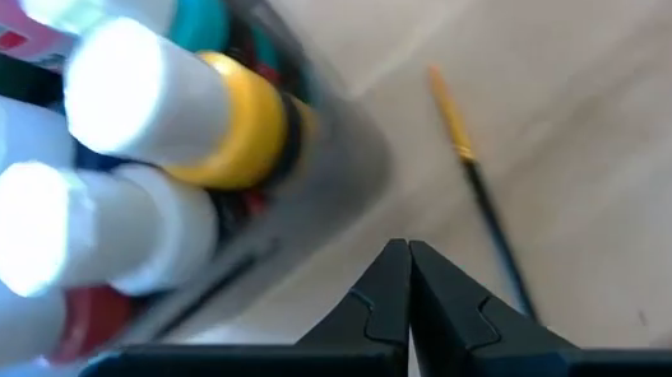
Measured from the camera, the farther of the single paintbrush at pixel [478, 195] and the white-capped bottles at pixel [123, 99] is the single paintbrush.
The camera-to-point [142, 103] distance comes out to 81 millimetres.
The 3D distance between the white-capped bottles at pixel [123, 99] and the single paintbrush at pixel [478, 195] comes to 120 millimetres.
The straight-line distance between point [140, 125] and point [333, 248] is 106 millimetres.
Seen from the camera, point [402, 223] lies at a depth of 163 millimetres.
